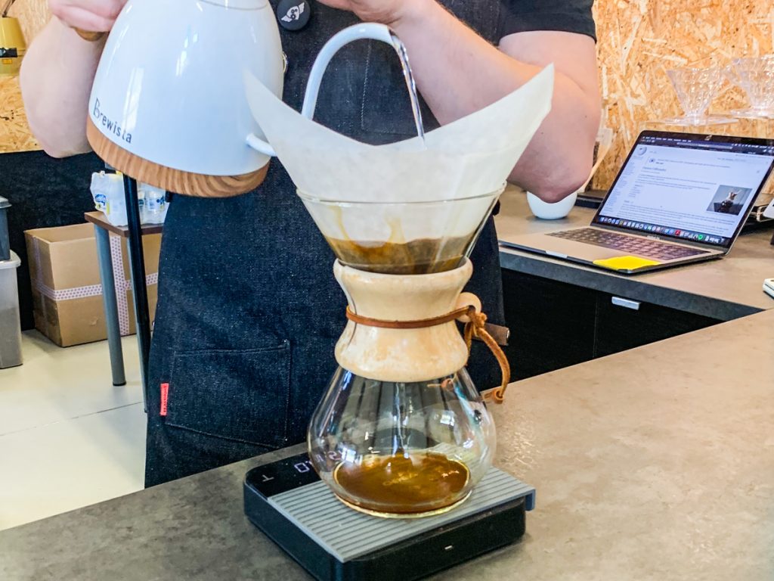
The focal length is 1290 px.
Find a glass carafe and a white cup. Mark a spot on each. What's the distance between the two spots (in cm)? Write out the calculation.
Glass carafe: at (401, 399), depth ~ 101.1 cm
White cup: at (551, 208), depth ~ 199.1 cm
Offset in the image plane ~ 32.2 cm
Depth offset = 199.1 - 101.1 = 98.0 cm
Straight-line distance = sqrt(offset in the image plane**2 + depth offset**2) = sqrt(32.2**2 + 98.0**2) = 103.2 cm
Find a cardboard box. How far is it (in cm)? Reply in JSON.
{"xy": [82, 283], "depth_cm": 283.4}
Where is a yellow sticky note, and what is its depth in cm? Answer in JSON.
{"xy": [625, 262], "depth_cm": 170.7}
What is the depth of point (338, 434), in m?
1.019
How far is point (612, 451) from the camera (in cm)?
114.3
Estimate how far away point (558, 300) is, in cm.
179.4
